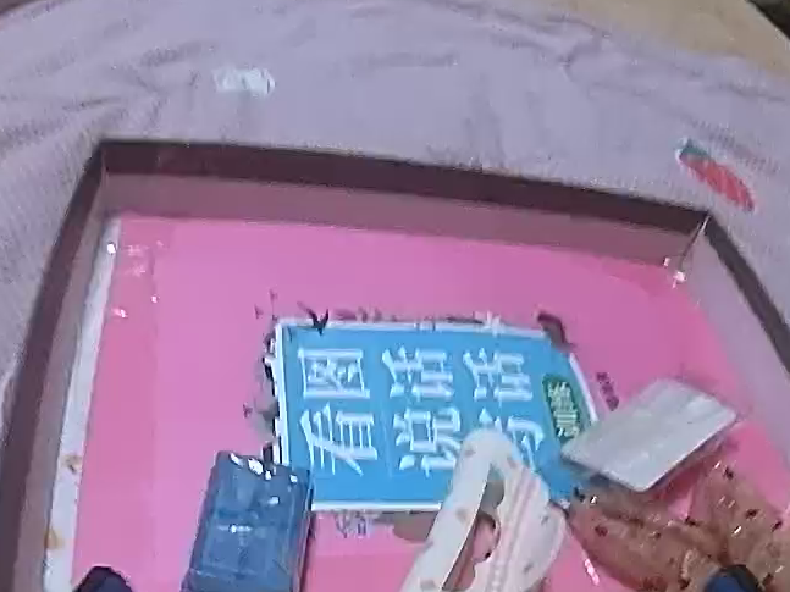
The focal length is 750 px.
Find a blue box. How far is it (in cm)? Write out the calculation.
Location: (248, 535)
Opposite edges: (195, 532), (306, 551)
Size in the image = √((306 - 195)² + (551 - 532)²) = 113 px
Real size ≈ 3.1 cm
Depth = focal length × real size / size in the image = 750 × 3.1 / 113 = 20.6 cm
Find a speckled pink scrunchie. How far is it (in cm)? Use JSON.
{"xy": [730, 547], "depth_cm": 23.7}
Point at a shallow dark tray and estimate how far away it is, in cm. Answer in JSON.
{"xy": [414, 180], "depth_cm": 32.8}
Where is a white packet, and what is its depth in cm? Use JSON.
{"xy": [645, 432], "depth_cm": 27.3}
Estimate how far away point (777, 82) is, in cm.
67.0
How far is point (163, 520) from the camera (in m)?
0.222
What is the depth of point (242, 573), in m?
0.193
